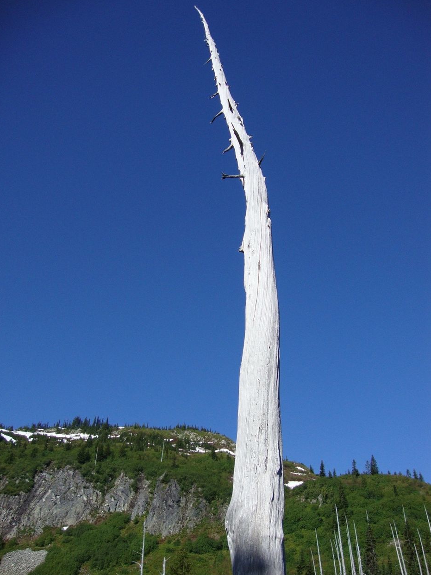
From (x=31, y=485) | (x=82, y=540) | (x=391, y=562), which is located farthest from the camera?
(x=31, y=485)

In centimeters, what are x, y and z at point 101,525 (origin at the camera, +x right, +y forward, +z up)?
(-1803, 6835, -3748)

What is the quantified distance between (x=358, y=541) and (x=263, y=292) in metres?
66.0

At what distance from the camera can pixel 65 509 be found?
72870 millimetres

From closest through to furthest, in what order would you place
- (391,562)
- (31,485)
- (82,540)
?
(391,562)
(82,540)
(31,485)

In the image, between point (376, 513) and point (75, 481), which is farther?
point (75, 481)

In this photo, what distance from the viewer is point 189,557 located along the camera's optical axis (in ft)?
184

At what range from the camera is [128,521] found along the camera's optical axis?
69.9 m

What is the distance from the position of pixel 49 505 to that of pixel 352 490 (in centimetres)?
5166

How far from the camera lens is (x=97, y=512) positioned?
74030 millimetres

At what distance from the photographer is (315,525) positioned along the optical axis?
64.3m

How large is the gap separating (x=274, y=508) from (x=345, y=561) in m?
63.3

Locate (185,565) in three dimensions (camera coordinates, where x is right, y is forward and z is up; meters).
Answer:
(-2.86, 41.28, -26.34)

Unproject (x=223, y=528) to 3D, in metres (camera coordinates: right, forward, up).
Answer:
(1.30, 71.66, -39.76)

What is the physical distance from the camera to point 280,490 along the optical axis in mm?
2759

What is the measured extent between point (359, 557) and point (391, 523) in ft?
60.1

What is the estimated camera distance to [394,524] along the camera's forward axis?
192 ft

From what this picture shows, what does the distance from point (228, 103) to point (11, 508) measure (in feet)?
275

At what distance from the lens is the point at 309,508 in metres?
69.8

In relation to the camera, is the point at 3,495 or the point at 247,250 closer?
the point at 247,250

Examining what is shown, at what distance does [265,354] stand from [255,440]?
1.92 feet

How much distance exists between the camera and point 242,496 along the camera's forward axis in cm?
270

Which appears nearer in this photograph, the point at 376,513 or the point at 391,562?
the point at 391,562
